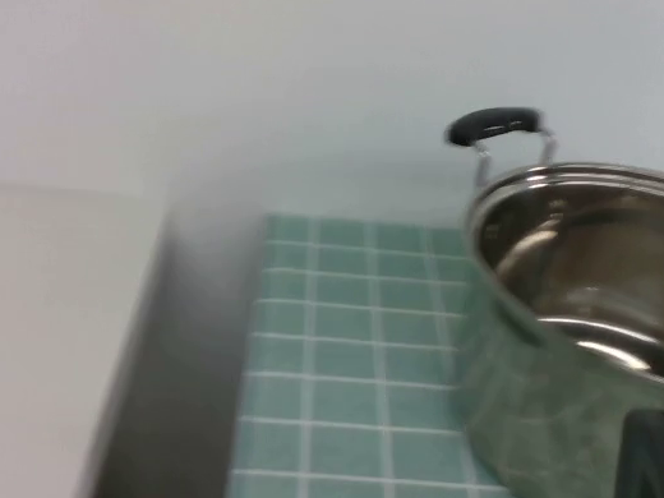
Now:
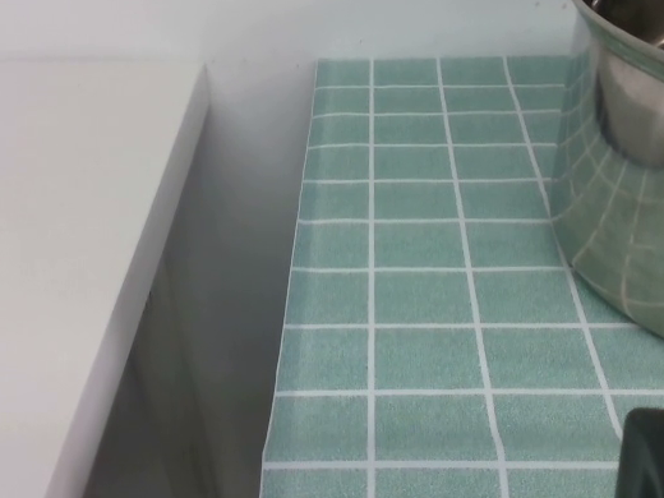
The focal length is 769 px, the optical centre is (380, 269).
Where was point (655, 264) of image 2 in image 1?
[526, 448]
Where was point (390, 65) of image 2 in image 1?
[326, 225]
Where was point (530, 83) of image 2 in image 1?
[444, 254]
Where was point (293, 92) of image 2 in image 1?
[242, 235]
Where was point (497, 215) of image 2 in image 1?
[410, 379]
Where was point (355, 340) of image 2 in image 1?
[290, 488]
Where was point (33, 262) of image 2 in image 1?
[15, 394]
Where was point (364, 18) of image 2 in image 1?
[311, 185]
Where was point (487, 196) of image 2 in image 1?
[402, 360]
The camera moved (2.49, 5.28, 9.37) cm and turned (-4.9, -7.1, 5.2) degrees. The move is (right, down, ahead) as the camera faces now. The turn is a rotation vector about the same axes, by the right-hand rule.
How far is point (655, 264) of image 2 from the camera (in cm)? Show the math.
Same point in image 1: (526, 448)
Lens distortion: small
With the camera's turn undone = (526, 448) rotated by (4.9, 7.1, -5.2) degrees = (638, 366)
Disparity in y = 366 − 264 = 102 px
Pixels from centre = 366 − 269 = 97 px
Depth = (focal length × move down − pixels from centre × move ahead) ÷ disparity = (769 × 5.28 − 97 × 9.37) ÷ 102 = (4060.32 − 908.89) ÷ 102 = 3151.43 ÷ 102 = 30.9 cm
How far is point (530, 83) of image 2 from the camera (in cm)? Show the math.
Same point in image 1: (444, 254)
Lens distortion: small
With the camera's turn undone = (444, 254) rotated by (4.9, 7.1, -5.2) degrees = (537, 177)
Disparity in y = 177 − 83 = 94 px
Pixels from centre = 177 − 269 = -92 px
Depth = (focal length × move down − pixels from centre × move ahead) ÷ disparity = (769 × 5.28 − (-92) × 9.37) ÷ 94 = (4060.32 − (-862.04)) ÷ 94 = 4922.36 ÷ 94 = 52.4 cm
